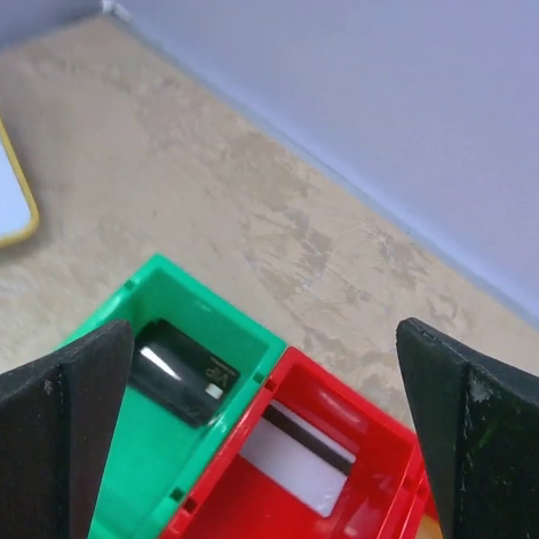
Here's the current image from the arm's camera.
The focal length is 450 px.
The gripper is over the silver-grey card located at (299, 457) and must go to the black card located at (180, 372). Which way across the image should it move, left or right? left
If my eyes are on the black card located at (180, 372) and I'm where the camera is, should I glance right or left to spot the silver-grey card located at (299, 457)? right
